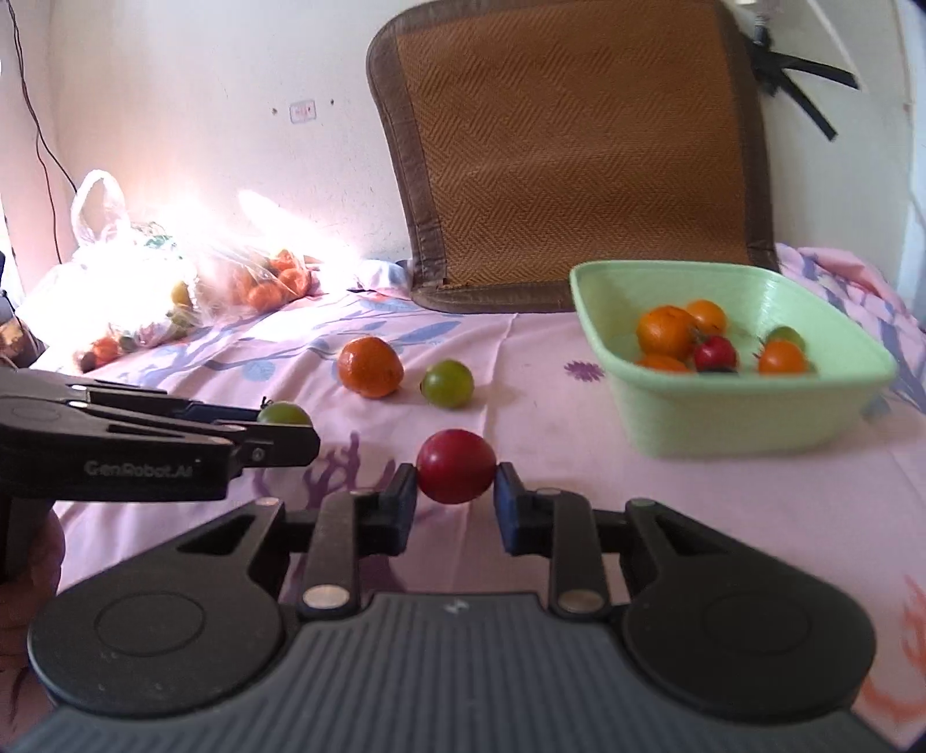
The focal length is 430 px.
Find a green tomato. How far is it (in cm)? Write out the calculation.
Location: (448, 385)
Opposite edges: (426, 373), (471, 396)
Span in pixels = sqrt((471 - 426)^2 + (396 - 373)^2) = 51 px
Actual span ≈ 2.8 cm
Distance from the camera = focal length * actual span / span in pixels = 430 * 2.8 / 51 = 23.6 cm
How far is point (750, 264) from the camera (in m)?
0.356
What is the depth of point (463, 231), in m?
0.440
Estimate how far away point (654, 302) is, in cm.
28.8
